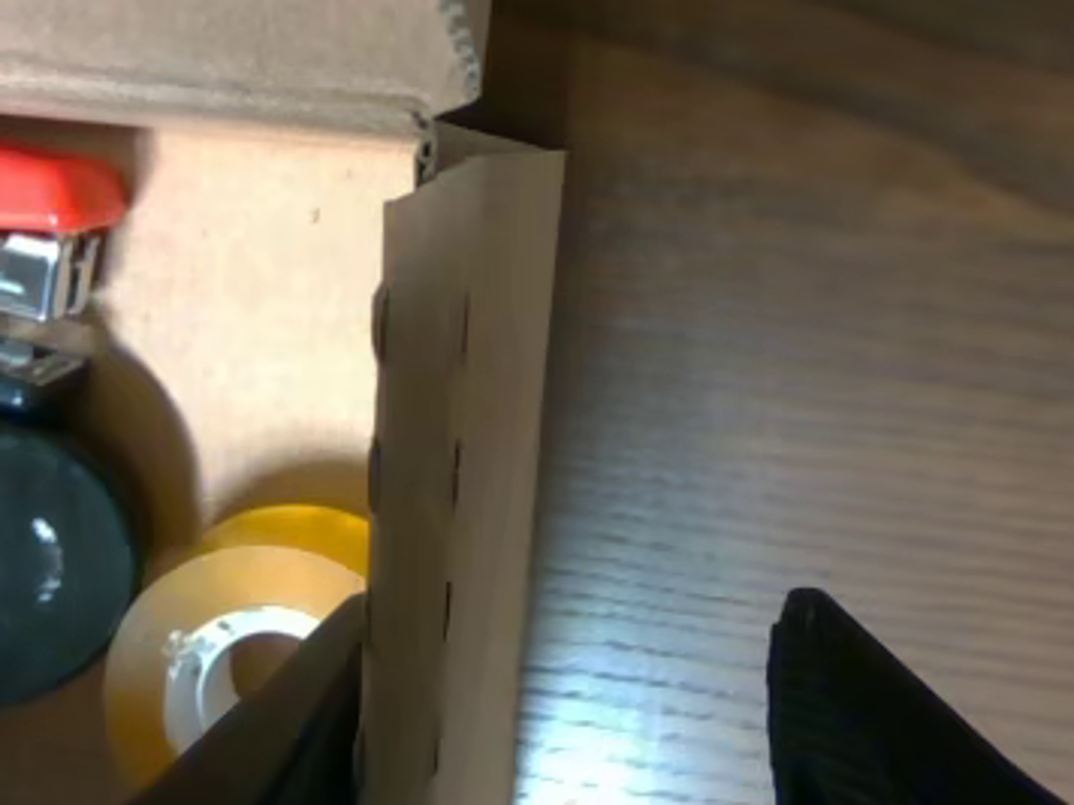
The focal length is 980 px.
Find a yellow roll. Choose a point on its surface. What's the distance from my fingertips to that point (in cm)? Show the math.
Where the fingertips would meet: at (577, 671), depth: about 9.5 cm
Yellow roll: at (242, 592), depth: about 15.2 cm
Ahead = object depth - fingertip depth = 15.2 - 9.5 = 5.7 cm
Right of the fingertips: about -5.2 cm
Down from the fingertips: about 0.9 cm
Total distance = sqrt(ahead^2 + right^2 + down^2) = sqrt(5.7^2 + (-5.2)^2 + 0.9^2) = 7.8 cm
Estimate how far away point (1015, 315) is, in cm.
16.0
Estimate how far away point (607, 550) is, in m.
0.169
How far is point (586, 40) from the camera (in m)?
0.156
